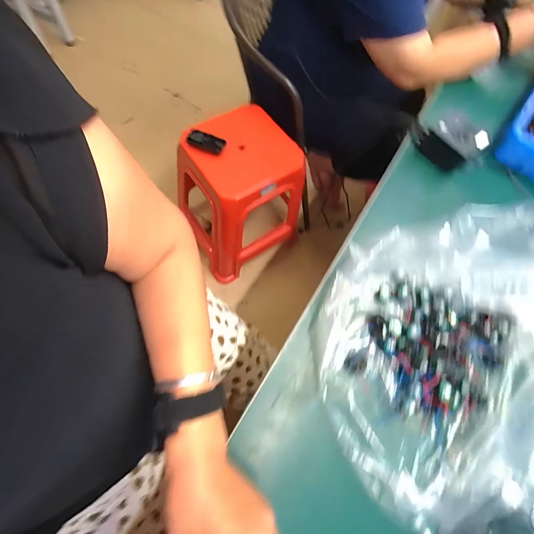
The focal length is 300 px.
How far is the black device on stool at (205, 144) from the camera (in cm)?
88.7
